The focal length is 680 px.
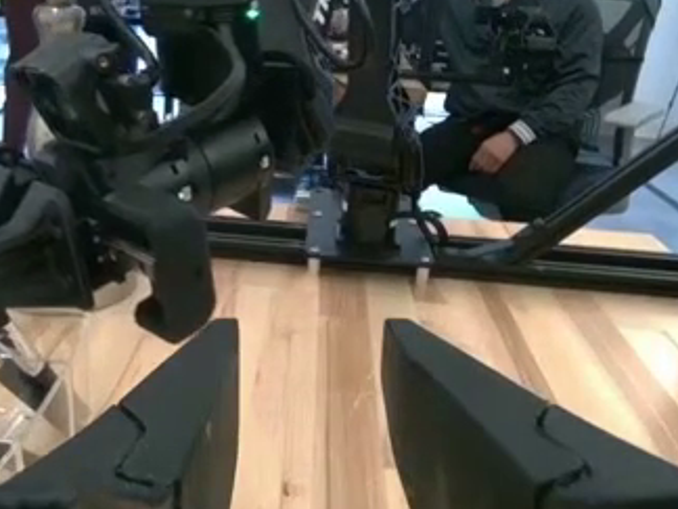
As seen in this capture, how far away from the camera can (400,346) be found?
98 mm

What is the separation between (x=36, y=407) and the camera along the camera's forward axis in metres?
0.39

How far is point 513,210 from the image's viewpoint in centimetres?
219.4

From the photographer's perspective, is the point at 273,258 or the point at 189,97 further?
the point at 273,258

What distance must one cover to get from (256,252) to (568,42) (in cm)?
164.0

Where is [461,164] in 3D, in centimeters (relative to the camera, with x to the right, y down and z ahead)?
(38.5, -29.2, 224.4)

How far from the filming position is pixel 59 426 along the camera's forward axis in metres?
0.39

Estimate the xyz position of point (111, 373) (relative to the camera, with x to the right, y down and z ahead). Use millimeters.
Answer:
(-168, 88, 487)

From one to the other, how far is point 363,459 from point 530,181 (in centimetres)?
185.2

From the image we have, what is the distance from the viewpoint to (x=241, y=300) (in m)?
0.62

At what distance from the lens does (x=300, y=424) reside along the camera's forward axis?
0.46m

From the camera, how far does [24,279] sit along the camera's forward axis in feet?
0.94

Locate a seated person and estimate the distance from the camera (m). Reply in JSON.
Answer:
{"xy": [572, 57], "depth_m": 2.048}

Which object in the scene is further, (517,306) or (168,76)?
(517,306)

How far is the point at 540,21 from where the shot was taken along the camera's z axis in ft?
6.66

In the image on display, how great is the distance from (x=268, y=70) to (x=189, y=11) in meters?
0.06

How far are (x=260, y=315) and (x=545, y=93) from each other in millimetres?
1732

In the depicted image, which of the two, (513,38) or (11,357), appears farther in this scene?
(513,38)
